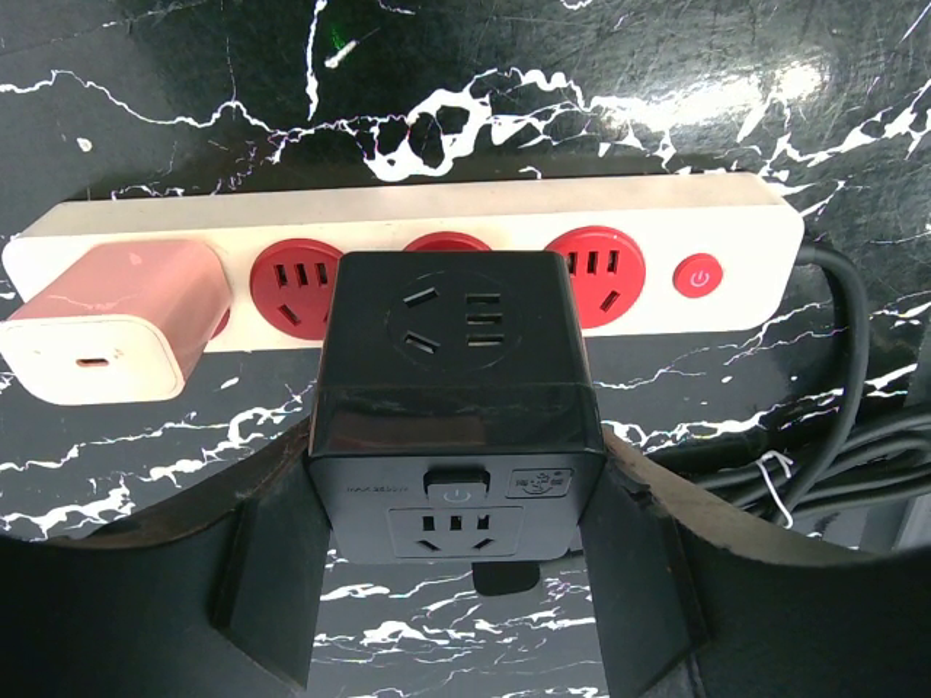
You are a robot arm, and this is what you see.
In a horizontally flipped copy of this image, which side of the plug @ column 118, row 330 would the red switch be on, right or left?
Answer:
left
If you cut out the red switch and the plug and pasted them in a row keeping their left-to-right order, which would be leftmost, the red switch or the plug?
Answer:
the plug
